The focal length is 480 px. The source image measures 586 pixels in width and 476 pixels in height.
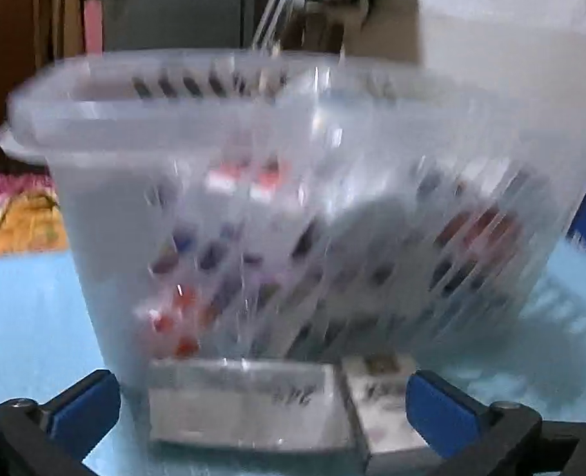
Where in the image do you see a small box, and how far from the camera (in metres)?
(381, 406), 0.189 metres

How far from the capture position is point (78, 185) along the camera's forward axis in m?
0.144

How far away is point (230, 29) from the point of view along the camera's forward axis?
2.476 metres

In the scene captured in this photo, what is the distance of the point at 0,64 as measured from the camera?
1.784m

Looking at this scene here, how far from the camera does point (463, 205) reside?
0.644 feet

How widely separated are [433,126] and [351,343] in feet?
0.350

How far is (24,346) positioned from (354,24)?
1.377m

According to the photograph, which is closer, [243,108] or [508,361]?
[243,108]

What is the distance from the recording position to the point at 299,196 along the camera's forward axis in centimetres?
16.4

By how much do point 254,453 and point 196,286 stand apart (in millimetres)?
71

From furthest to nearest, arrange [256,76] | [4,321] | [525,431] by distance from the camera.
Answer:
[256,76] > [4,321] > [525,431]

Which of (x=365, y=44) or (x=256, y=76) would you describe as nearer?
(x=256, y=76)

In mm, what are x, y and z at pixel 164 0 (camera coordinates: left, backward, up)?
(656, -2262, 1268)

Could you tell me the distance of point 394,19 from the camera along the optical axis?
1235mm

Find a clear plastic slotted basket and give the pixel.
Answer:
[107, 119]

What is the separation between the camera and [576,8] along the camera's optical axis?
700 millimetres

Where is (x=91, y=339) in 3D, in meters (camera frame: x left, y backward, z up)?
(0.104, -0.228, -0.052)

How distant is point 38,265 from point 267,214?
0.202m

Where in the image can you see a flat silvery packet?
(249, 406)

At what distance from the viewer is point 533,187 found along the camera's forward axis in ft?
0.684
